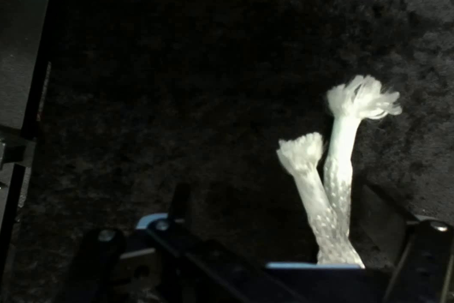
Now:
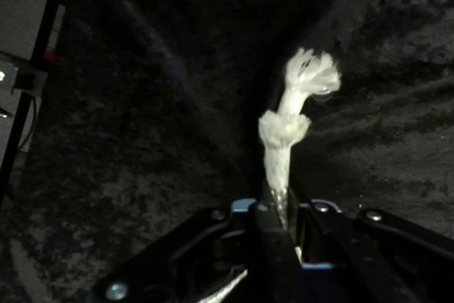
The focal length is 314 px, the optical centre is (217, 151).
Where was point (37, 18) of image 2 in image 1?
[24, 87]
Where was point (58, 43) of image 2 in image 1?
[42, 109]
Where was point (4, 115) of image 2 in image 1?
out of view
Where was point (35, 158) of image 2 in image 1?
[28, 228]
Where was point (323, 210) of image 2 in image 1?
on the gripper
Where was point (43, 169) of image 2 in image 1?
[37, 239]
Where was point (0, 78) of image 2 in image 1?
out of view
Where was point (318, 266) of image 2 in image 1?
on the gripper
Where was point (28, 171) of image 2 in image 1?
[22, 242]
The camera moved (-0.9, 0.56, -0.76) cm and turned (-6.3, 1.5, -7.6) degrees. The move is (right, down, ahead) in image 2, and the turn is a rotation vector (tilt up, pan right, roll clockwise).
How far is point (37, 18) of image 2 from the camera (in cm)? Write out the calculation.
Match in image 1: (24, 87)
Lens distortion: small
With the camera's turn undone = (24, 87) rotated by (6.3, -1.5, 7.6) degrees = (19, 22)
Shift in x = 19 - 37 = -18 px
Pixels from centre = 19 - 217 = -198 px
Depth = (focal length * move right - pixels from centre * move ahead) / shift = (314 * (-0.9) - (-198) * (-0.76)) / (-18) = (-282.6 - 150.48) / (-18) = -433.08 / (-18) = 24.1 cm
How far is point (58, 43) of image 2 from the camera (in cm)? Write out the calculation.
Match in image 1: (42, 109)
Lens distortion: small
With the camera's turn undone = (42, 109) rotated by (6.3, -1.5, 7.6) degrees = (36, 48)
Shift in x = 36 - 58 = -22 px
Pixels from centre = 36 - 217 = -181 px
Depth = (focal length * move right - pixels from centre * move ahead) / shift = (314 * (-0.9) - (-181) * (-0.76)) / (-22) = (-282.6 - 137.56) / (-22) = -420.16 / (-22) = 19.1 cm
